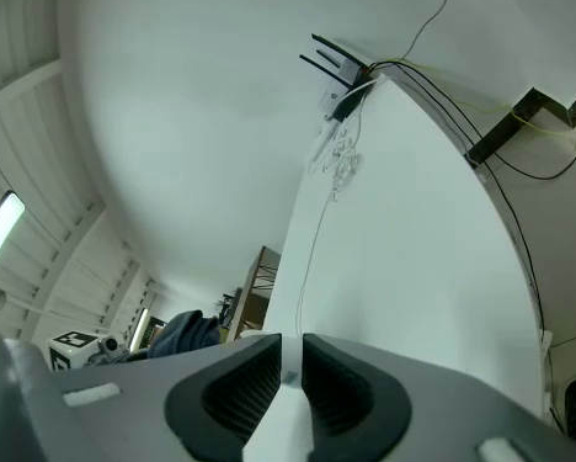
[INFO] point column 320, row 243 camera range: 39 cm
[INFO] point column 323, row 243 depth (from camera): 38 cm
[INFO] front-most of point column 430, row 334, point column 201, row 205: point column 430, row 334
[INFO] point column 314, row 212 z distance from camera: 52 cm
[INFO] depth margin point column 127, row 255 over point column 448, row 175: 251 cm
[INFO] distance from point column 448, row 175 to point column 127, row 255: 386 cm
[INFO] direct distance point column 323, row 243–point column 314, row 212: 16 cm
